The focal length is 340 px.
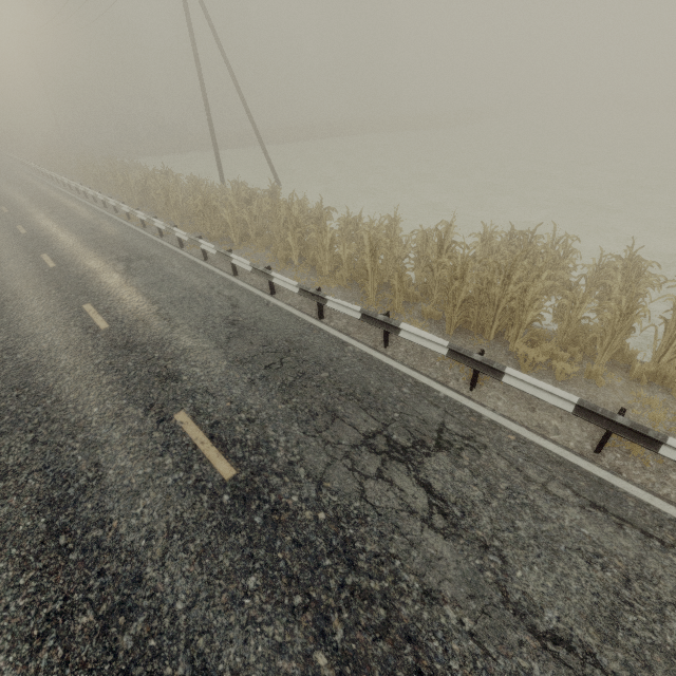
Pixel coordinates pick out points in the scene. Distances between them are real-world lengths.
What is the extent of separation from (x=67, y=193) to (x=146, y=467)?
2558cm

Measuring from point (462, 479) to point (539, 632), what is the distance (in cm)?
168

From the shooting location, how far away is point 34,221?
16.7 meters

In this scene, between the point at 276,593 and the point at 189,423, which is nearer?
the point at 276,593

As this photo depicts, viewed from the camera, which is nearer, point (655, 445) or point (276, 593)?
point (276, 593)

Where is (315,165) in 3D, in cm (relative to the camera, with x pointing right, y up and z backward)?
(-207, 1578, -3088)

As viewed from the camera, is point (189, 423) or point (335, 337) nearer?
point (189, 423)

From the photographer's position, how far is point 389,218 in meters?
11.8

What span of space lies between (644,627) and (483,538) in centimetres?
154

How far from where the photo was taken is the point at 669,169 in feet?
74.9

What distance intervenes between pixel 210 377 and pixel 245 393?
0.92 metres

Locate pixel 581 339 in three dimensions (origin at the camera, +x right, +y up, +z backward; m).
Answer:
(5.07, -0.03, -7.04)

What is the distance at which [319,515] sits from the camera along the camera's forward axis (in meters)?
4.34

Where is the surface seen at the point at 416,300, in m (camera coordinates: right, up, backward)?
(2.11, 1.00, -9.05)

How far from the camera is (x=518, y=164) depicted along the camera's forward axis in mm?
26766

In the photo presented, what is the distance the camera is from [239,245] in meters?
13.3

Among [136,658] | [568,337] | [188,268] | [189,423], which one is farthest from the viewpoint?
[188,268]

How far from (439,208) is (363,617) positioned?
18.4 metres

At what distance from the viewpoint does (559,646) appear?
10.6ft

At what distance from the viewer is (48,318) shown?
29.0ft

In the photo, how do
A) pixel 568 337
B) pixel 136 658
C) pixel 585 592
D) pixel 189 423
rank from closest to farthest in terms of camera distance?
1. pixel 136 658
2. pixel 585 592
3. pixel 189 423
4. pixel 568 337
